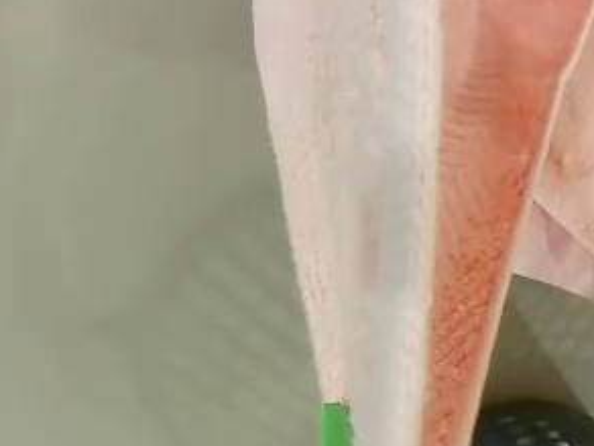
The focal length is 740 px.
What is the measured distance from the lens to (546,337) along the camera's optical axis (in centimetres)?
52.0

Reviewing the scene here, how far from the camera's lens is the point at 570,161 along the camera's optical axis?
0.50 metres

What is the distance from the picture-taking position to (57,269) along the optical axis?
1.614 feet

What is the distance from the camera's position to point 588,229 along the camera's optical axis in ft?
1.64

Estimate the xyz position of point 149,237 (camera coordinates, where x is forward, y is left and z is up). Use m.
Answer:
(0.491, 0.100, -0.009)

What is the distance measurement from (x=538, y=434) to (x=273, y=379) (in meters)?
0.19

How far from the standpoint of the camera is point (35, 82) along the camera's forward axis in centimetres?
46.7

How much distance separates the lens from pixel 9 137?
47.3 cm

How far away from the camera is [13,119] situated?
47.1 cm

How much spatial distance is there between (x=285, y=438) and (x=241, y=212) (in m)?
0.17

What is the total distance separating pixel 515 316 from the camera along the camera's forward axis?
517 mm

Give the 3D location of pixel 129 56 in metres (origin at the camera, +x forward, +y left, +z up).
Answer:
(0.467, 0.110, 0.110)

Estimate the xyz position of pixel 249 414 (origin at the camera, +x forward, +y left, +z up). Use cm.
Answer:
(52.0, 3.5, -13.8)

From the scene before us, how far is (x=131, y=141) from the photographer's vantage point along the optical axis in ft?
1.57

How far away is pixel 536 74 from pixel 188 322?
28.2 cm

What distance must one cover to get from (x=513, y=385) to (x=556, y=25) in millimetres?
267
